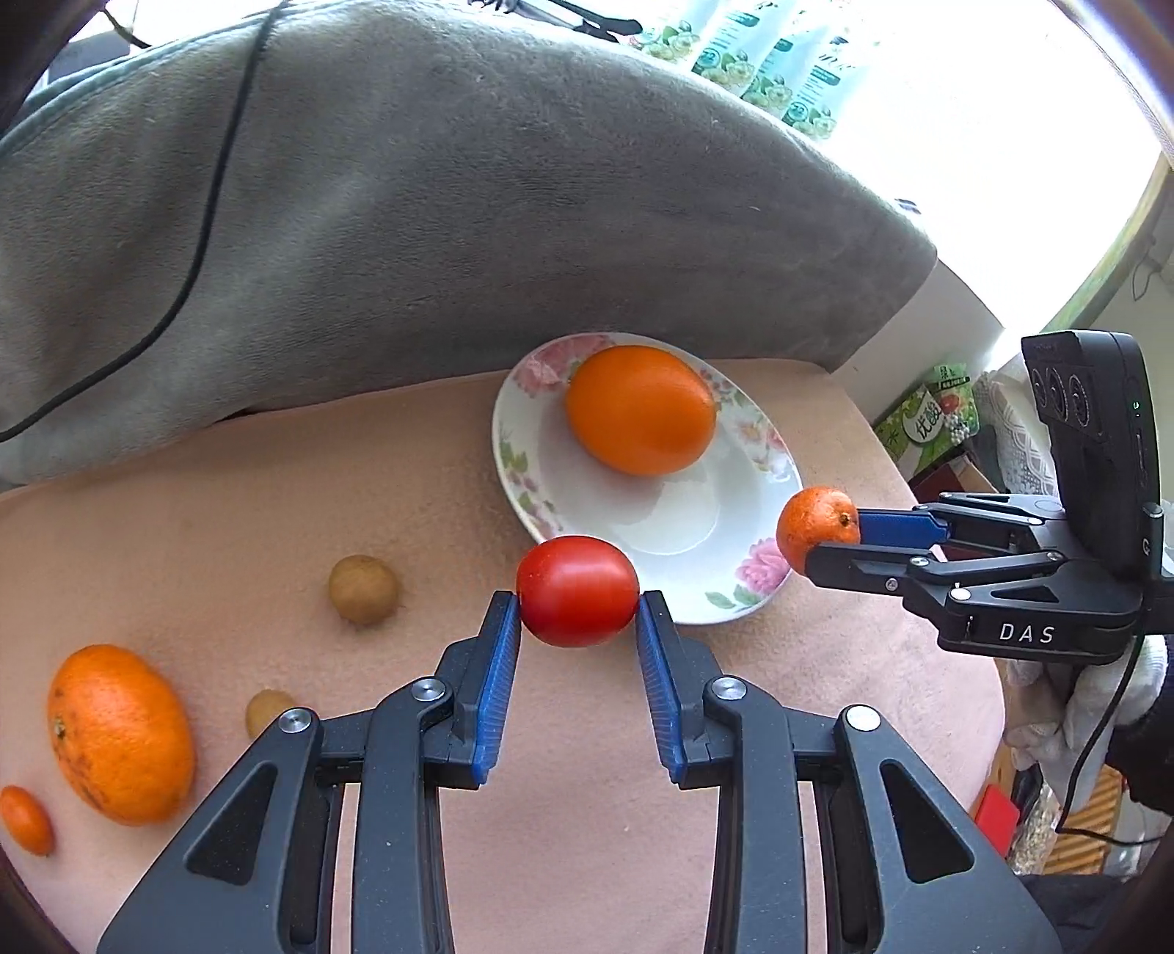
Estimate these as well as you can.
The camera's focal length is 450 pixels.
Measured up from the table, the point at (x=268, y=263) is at 9.7 cm.
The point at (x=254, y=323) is 7.6 cm above the table.
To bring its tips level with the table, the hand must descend 6.2 cm.
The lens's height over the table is 18.5 cm.
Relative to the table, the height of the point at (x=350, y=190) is 12.2 cm.
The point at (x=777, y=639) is 0.0 cm above the table.
